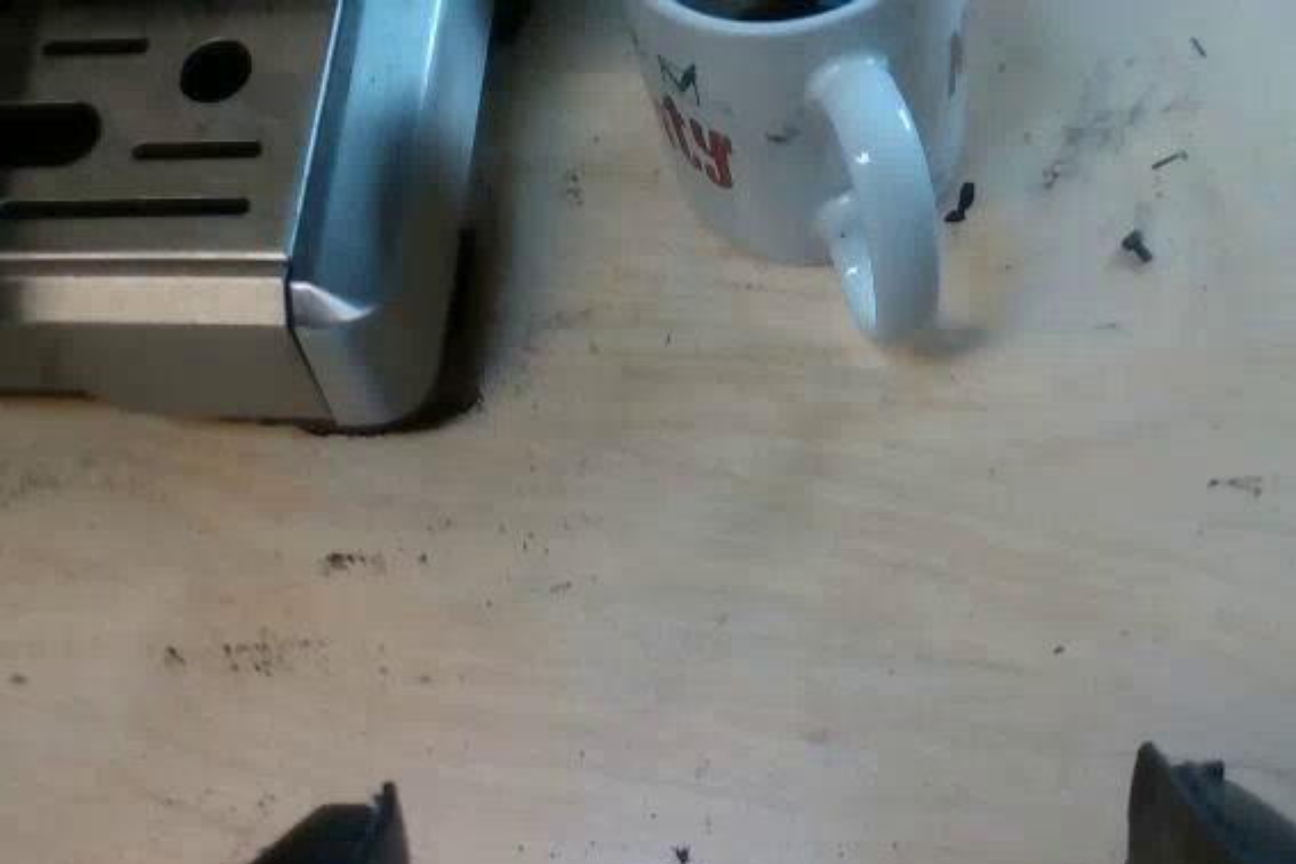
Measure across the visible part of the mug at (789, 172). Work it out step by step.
True size ≈ 7.8 cm
Edges: (680, 172), (958, 172)
Apparent size = 958 - 680 = 278 px
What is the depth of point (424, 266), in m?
0.360
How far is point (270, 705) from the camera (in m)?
0.365
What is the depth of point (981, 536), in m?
0.355
